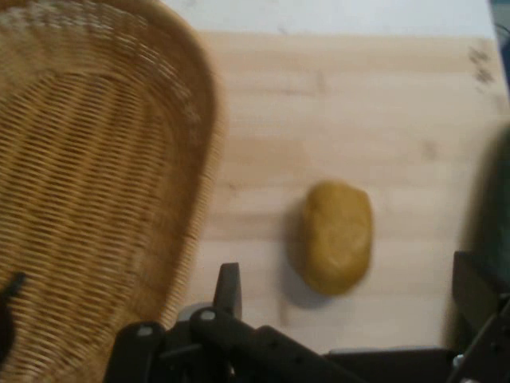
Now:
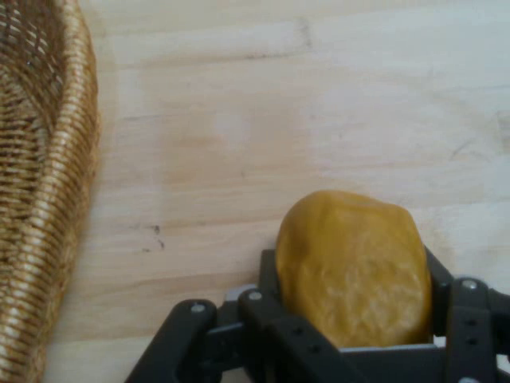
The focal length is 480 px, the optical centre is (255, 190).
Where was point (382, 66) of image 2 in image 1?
[363, 106]
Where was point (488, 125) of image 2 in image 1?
[418, 146]
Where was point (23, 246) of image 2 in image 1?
[204, 188]
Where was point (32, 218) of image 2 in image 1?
[207, 175]
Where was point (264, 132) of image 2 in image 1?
[294, 138]
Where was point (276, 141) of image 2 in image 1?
[301, 144]
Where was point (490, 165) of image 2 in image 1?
[416, 168]
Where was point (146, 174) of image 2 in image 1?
[228, 157]
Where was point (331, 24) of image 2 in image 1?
[335, 77]
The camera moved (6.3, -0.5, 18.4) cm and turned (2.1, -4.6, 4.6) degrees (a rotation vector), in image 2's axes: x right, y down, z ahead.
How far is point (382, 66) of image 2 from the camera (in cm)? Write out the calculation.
Match in image 1: (363, 106)
Lens distortion: small
Without the rotation = (363, 106) rotated by (-2.1, 4.6, -4.6) degrees = (397, 112)
Parallax in y = 112 - 66 = 46 px
Pixels from centre = 112 - 190 = -78 px
Depth = (focal length · move down - pixels from centre · move ahead) / parallax = (480 · (-0.5) - (-78) · 18.4) / 46 = (-240 - (-1435.2)) / 46 = 1195.2 / 46 = 26.0 cm
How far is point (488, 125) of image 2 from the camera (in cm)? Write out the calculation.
Match in image 1: (418, 146)
Lens distortion: small
Without the rotation = (418, 146) rotated by (-2.1, 4.6, -4.6) degrees = (458, 148)
Parallax in x = 458 - 488 = -30 px
Pixels from centre = 458 - 255 = 203 px
Depth = (focal length · move right - pixels from centre · move ahead) / parallax = (480 · 6.3 - 203 · 18.4) / (-30) = (3024 - 3735.2) / (-30) = -711.2 / (-30) = 23.7 cm
